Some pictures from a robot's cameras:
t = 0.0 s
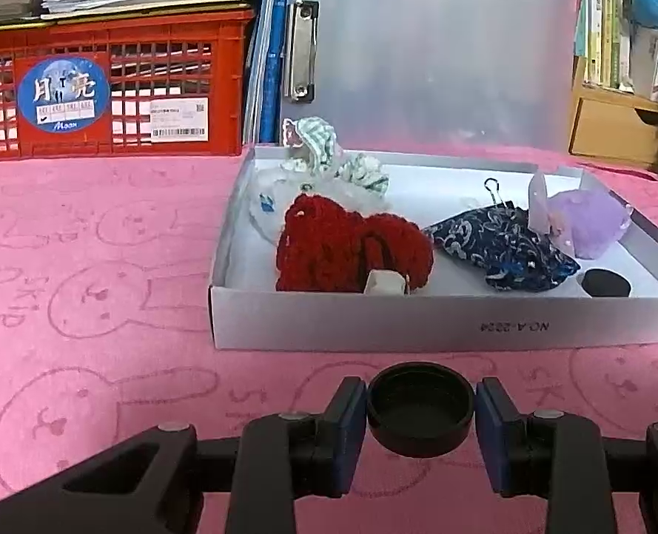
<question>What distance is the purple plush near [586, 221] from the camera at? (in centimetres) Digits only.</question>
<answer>37.0</answer>
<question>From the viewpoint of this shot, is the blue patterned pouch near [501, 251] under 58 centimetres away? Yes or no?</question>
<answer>Yes.</answer>
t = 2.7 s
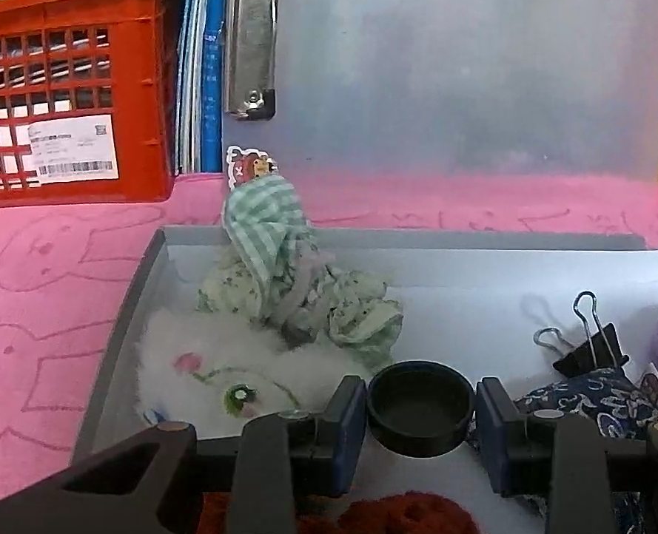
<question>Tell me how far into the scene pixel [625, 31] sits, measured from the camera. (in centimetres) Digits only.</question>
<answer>32.9</answer>
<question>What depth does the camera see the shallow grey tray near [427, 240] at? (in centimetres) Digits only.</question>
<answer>25.9</answer>
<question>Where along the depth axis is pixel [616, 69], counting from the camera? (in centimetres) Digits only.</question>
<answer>34.2</answer>
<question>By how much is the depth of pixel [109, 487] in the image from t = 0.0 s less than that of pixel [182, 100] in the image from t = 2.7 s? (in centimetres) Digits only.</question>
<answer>25.9</answer>
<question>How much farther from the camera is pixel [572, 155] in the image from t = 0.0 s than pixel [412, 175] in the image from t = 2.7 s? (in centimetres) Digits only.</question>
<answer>25.7</answer>
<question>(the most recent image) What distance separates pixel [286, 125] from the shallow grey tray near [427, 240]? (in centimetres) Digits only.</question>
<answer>12.3</answer>
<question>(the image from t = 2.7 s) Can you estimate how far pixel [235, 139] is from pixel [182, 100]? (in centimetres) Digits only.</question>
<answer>5.6</answer>
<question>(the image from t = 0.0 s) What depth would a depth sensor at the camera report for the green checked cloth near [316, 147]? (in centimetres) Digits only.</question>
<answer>39.6</answer>
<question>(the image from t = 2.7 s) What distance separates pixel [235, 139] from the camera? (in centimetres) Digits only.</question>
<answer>31.9</answer>
